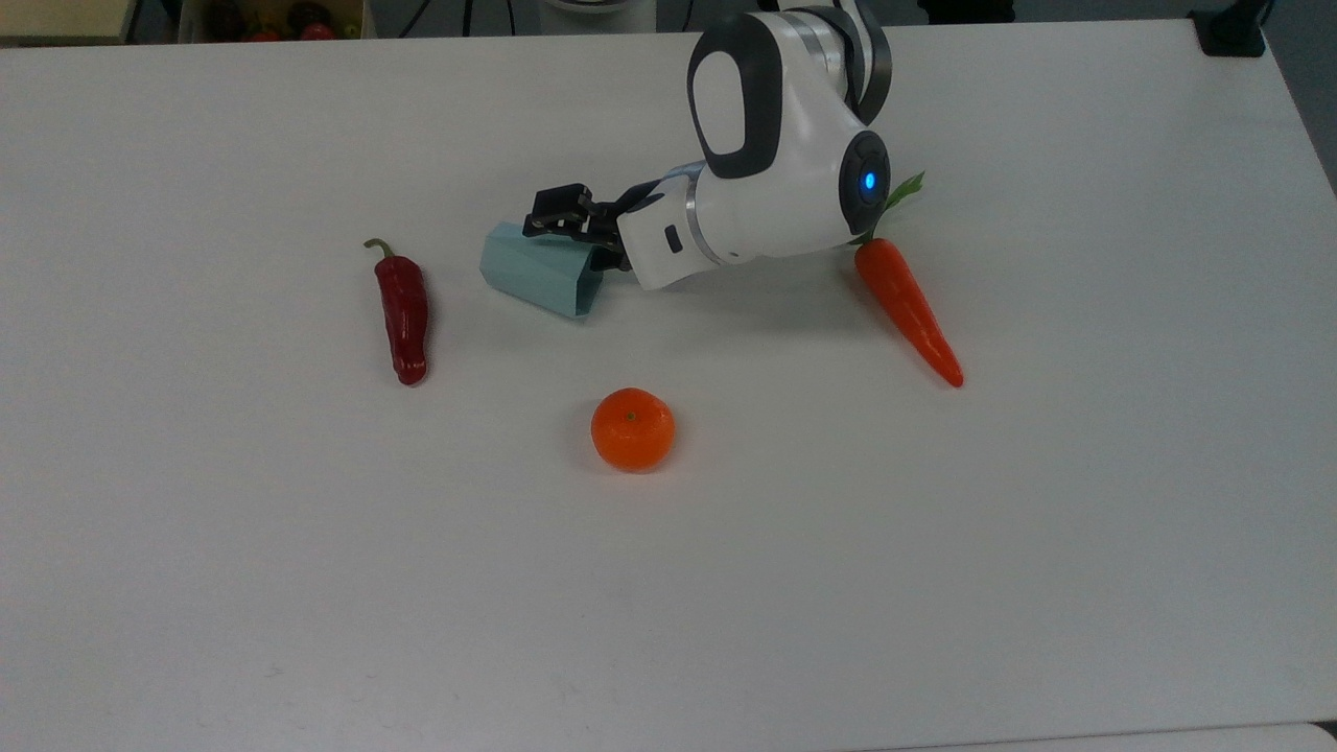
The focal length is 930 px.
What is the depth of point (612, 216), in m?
0.798
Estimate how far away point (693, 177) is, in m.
0.728
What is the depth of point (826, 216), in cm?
65.2
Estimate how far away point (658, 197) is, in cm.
71.9
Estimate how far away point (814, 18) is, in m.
0.697
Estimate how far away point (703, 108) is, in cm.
67.4
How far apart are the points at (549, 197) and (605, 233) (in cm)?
5.8
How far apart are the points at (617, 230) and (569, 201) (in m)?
0.048
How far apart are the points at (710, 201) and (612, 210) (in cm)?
12.0
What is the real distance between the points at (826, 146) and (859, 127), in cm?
3.1
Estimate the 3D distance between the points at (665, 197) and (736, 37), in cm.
13.0
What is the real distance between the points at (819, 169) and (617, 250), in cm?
26.8
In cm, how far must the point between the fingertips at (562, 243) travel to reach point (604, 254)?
4.3
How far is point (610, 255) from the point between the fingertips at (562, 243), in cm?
4.8
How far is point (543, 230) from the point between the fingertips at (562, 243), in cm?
5.6
